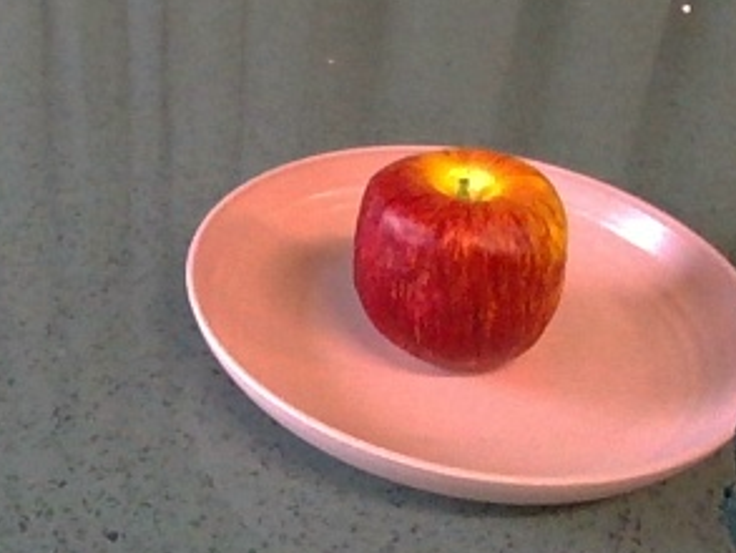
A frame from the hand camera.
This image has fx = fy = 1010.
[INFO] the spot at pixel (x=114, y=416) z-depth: 31.7 centimetres
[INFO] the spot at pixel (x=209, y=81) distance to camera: 55.4 centimetres
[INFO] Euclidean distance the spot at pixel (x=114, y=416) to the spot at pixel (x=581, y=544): 14.4 centimetres
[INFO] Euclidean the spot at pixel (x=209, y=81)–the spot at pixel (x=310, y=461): 30.1 centimetres
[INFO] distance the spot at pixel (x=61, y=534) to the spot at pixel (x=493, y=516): 12.3 centimetres
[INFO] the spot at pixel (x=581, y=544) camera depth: 29.8 centimetres
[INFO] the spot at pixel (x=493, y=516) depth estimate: 30.3 centimetres
